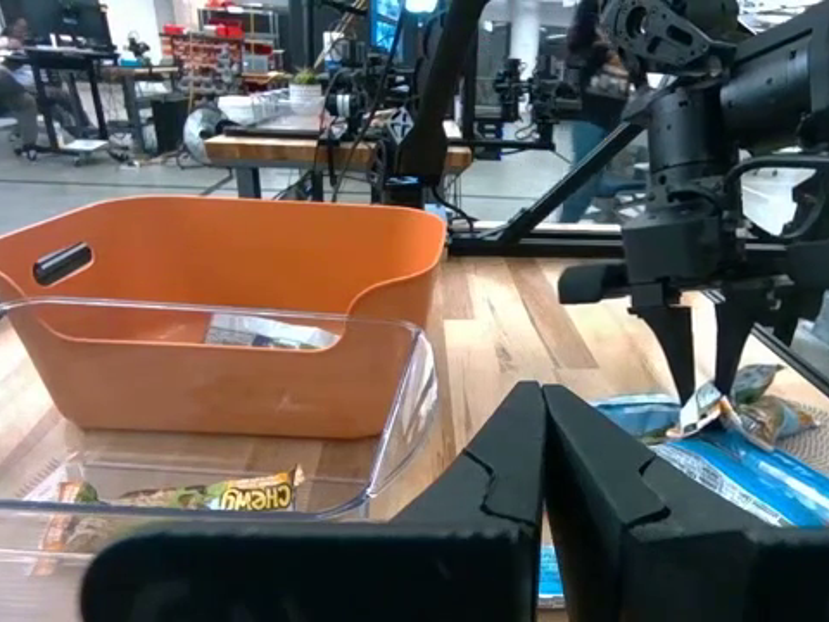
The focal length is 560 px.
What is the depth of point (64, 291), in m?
0.408
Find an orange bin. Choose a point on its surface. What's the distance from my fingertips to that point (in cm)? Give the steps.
Where the fingertips would meet: pixel (550, 414), depth ≈ 11.0 cm
Orange bin: pixel (330, 260), depth ≈ 51.0 cm
Forward = object depth − fingertip depth = 51.0 − 11.0 = 40.0 cm
Right of the fingertips ≈ -16.3 cm
Down from the fingertips ≈ -7.1 cm
Distance = √(forward² + right² + down²) = √(40.0² + (-16.3)² + (-7.1)²) = 43.8 cm
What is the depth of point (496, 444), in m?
0.076
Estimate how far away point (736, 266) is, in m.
0.340
